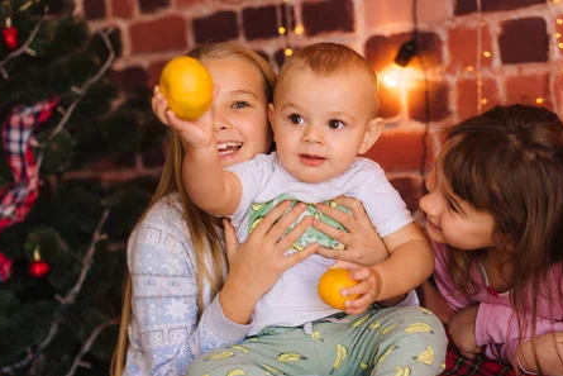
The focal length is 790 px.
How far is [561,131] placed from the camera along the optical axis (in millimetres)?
1453

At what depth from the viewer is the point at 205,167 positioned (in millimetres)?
1350

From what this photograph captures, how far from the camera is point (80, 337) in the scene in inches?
90.2

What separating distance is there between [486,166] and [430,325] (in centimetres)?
30

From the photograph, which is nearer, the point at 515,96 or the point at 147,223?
the point at 147,223

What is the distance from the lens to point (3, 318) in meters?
2.23

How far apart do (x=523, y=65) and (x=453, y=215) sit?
1.98ft

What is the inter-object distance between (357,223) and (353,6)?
2.70ft

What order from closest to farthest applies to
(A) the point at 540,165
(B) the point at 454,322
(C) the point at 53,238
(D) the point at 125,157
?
1. (A) the point at 540,165
2. (B) the point at 454,322
3. (C) the point at 53,238
4. (D) the point at 125,157

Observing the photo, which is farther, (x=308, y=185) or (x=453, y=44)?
(x=453, y=44)

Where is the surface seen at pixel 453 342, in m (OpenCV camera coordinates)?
(0.37, 0.33, 1.71)

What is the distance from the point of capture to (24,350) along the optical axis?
2.28 m

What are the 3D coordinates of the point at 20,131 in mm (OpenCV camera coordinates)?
(-721, -158, 2222)

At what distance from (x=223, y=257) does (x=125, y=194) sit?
2.76 ft

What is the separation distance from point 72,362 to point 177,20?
3.60ft

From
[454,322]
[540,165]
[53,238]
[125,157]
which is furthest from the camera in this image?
[125,157]

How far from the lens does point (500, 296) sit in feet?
5.23

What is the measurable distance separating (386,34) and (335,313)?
0.88 metres

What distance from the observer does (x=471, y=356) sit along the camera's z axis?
164 centimetres

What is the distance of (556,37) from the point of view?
71.1 inches

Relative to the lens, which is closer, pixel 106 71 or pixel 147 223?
pixel 147 223

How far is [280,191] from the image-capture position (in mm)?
1527

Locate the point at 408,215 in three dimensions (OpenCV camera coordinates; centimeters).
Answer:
(25, 6, 157)
